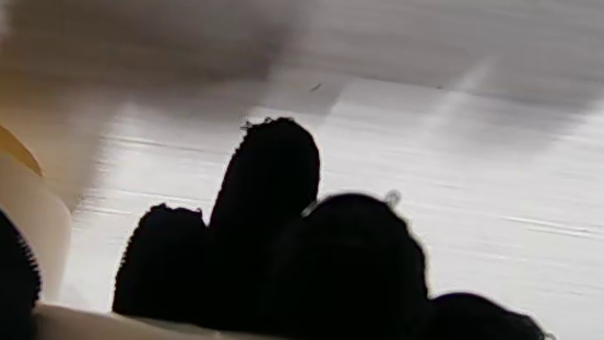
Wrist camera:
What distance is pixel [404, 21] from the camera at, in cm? It's 9.8 cm away.
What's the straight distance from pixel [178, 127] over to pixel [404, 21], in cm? It comes to 6.2 cm.
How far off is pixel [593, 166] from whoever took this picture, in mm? Roughly 141 mm from the viewpoint.
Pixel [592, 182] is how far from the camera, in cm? Its depth is about 14.9 cm.
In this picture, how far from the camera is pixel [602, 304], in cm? Estimated at 27.4 cm.
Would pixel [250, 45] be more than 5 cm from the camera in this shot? yes
